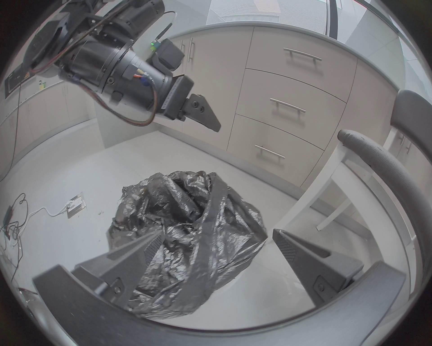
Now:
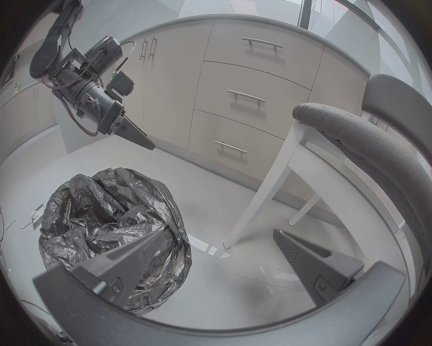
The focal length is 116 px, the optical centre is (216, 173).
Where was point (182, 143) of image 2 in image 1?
[221, 145]
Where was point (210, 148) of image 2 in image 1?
[250, 151]
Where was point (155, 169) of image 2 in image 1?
[195, 168]
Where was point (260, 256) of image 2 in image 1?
hidden
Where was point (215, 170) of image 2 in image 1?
[250, 172]
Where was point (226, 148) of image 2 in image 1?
[265, 152]
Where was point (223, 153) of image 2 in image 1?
[262, 156]
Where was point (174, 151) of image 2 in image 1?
[211, 152]
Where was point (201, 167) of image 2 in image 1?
[237, 168]
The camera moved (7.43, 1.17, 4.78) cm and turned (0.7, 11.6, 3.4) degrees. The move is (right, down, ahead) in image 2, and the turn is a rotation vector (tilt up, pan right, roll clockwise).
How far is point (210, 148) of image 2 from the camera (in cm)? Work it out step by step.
Same point in image 1: (250, 151)
Lens distortion: small
Corrected for the turn = (250, 151) rotated by (-0.7, -11.6, -3.4) degrees = (224, 152)
Shift in x = 224 − 210 = 14 px
Pixels from centre = 224 − 216 = 8 px
Depth = (focal length × move right − pixels from centre × move ahead) / shift = (116 × 7.43 − 8 × 4.78) / 14 = (861.88 − 38.24) / 14 = 823.64 / 14 = 58.8 cm
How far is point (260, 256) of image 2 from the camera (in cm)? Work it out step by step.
Same point in image 1: hidden, so can't triangulate
Depth ≈ 36.1 cm
